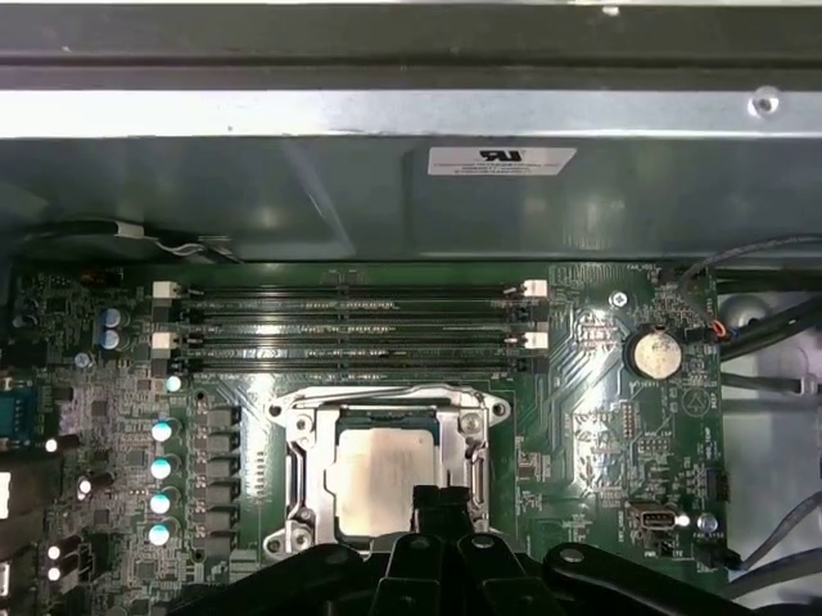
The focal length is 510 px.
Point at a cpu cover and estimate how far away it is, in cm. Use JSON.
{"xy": [383, 412], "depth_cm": 21.1}
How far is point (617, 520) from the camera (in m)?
0.212
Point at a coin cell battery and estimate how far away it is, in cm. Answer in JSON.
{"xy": [655, 352], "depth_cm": 21.1}
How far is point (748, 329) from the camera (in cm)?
22.7
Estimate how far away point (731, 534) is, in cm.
22.5
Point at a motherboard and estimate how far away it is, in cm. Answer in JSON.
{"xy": [603, 436], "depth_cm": 21.5}
